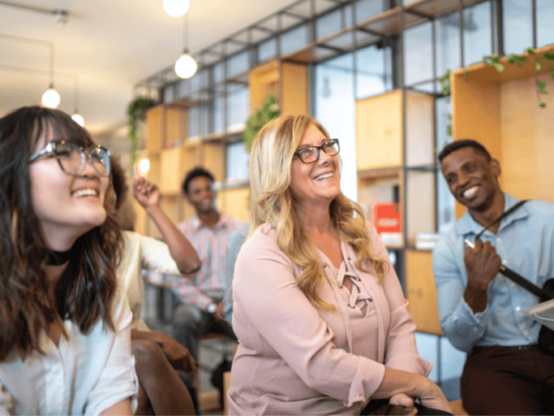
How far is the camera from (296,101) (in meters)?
4.80

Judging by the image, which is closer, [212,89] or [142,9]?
[142,9]

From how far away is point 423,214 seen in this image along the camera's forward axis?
140 inches

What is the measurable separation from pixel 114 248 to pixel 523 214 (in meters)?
1.88

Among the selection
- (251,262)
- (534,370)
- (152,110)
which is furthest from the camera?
(152,110)

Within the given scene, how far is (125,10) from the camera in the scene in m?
4.80

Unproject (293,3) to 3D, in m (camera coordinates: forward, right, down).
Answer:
(4.83, 0.16, -2.03)

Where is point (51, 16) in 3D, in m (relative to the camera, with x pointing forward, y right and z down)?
(4.76, -2.20, -1.87)

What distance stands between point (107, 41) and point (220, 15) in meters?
1.46

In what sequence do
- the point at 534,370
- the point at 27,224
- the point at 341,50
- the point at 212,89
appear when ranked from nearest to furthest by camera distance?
the point at 27,224 → the point at 534,370 → the point at 341,50 → the point at 212,89

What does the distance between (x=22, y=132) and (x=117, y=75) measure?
6.36 metres

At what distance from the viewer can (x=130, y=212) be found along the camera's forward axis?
2552 mm

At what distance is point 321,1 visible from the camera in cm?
464

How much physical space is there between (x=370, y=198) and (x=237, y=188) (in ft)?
6.30

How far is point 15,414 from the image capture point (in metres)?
1.11

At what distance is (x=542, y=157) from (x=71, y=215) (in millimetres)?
2912

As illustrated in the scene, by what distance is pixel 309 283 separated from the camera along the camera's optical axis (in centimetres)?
153

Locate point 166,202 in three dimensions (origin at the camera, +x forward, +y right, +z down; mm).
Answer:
(7038, -1594, -76)

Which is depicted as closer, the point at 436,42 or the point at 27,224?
the point at 27,224

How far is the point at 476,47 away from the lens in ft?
11.5

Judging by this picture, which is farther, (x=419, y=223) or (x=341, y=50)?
(x=341, y=50)

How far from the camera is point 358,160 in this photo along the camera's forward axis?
12.4 ft

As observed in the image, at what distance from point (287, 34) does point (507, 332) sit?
4.00 metres
